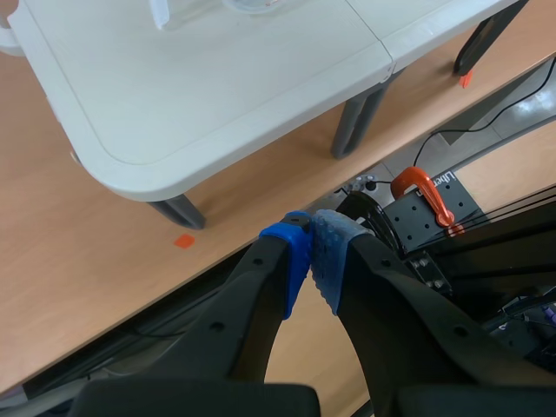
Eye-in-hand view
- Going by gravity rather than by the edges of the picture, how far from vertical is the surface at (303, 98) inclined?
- ~88°.
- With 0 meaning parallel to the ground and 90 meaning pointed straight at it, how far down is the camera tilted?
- ~76°.
